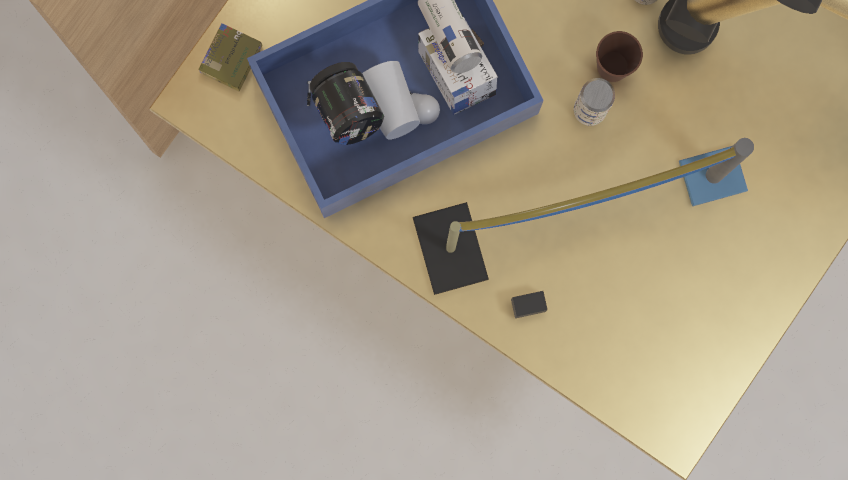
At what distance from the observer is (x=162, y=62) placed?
11.424 feet

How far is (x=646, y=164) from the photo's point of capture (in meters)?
3.169

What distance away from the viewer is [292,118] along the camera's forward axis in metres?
3.168

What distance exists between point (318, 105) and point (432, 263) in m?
0.315

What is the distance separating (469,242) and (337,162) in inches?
9.68

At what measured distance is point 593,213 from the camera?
10.365ft

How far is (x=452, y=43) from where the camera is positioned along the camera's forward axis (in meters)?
3.038

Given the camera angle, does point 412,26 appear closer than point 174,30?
Yes

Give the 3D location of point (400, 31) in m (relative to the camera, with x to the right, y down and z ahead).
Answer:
(-0.038, -0.334, 3.185)

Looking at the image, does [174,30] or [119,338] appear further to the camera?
[119,338]

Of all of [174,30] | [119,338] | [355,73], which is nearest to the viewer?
[355,73]

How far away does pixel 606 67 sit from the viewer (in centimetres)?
318.1

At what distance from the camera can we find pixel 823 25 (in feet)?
10.488

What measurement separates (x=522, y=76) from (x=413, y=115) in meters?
0.179

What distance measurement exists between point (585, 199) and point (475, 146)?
10.58 inches

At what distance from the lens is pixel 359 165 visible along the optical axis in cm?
316.1

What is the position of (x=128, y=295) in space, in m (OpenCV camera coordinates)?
(-0.585, 0.110, 3.943)

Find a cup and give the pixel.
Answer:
(618, 56)
